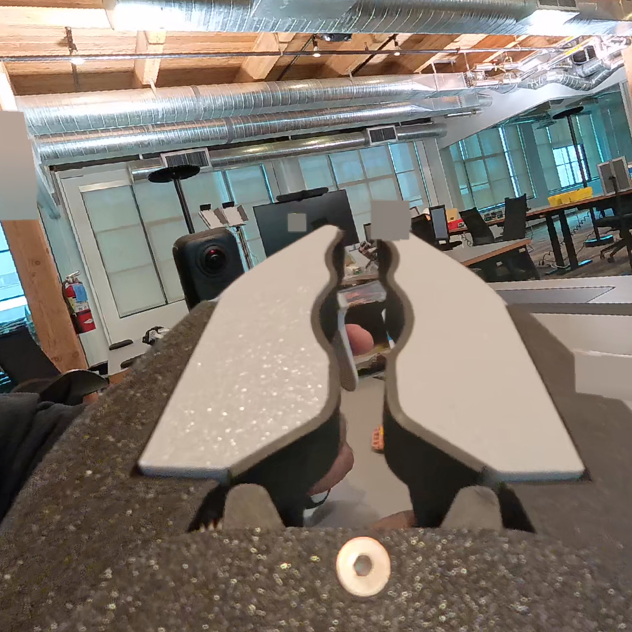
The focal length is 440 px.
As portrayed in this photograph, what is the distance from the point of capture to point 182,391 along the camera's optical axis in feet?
0.261

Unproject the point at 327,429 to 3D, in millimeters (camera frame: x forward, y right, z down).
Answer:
(75, 3, 18)

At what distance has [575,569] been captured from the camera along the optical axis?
0.166 feet

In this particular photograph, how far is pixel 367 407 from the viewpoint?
1.540 ft

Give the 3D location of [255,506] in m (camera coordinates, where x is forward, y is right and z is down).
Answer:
(0.063, -0.007, 0.025)

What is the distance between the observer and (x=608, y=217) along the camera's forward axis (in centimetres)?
418.2

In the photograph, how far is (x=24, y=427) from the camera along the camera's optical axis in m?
0.412

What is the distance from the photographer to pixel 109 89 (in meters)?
4.935

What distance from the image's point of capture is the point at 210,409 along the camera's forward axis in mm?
76

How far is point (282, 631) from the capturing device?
0.163 ft

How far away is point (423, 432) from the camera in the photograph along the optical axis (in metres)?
0.070

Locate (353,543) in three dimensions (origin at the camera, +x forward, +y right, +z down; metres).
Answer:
(0.055, 0.005, 0.026)
